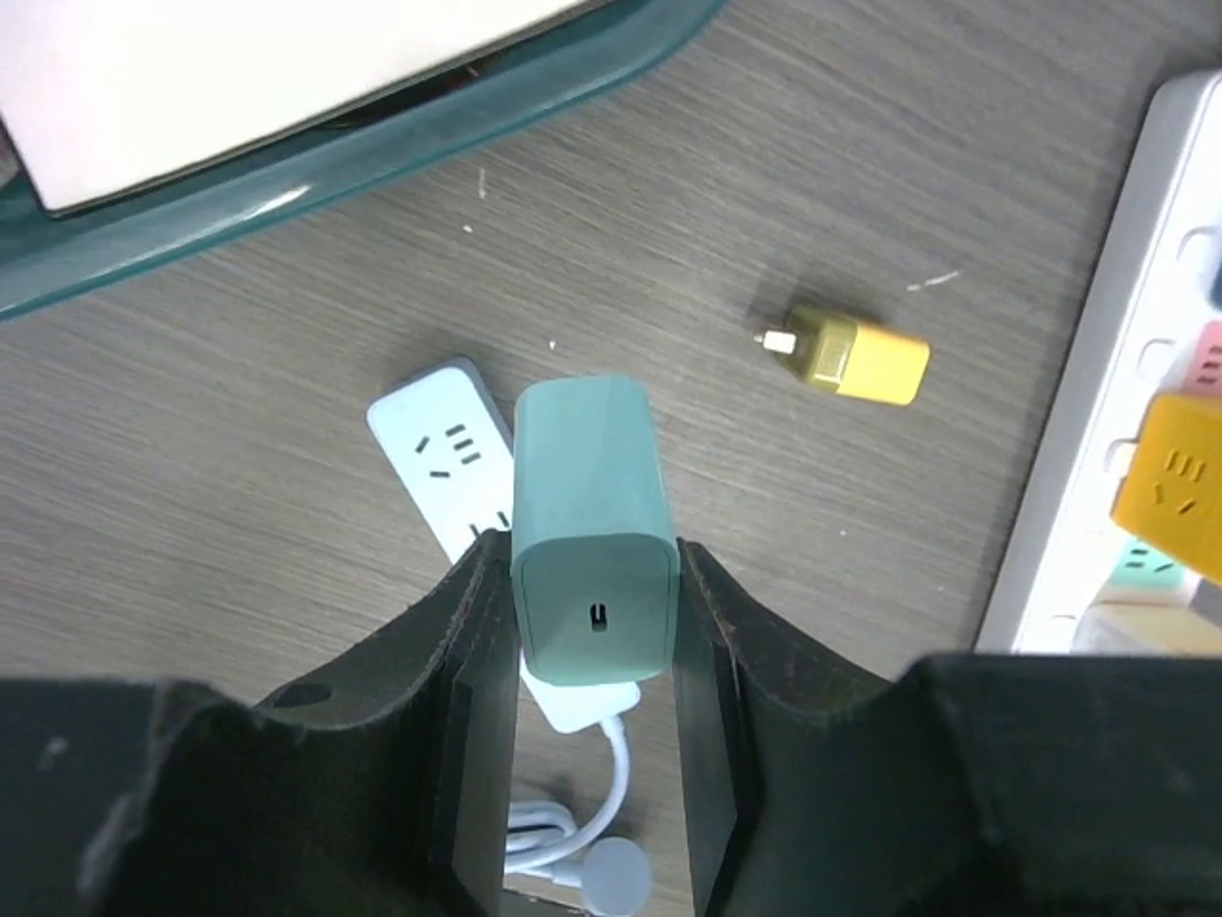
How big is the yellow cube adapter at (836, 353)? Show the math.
Actual size ≈ 6.1 cm
Edges: (766, 331), (920, 380)
Size in pixels = √((920 - 766)² + (380 - 331)²) = 162 px
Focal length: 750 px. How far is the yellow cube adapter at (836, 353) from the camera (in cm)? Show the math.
Depth = focal length × actual size / size in pixels = 750 × 6.1 / 162 = 28.2 cm
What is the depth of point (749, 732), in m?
0.061
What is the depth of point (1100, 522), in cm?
31.7
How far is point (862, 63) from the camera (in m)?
0.279
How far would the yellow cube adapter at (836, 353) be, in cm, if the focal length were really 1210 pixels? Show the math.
Depth = focal length × actual size / size in pixels = 1210 × 6.1 / 162 = 45.6 cm
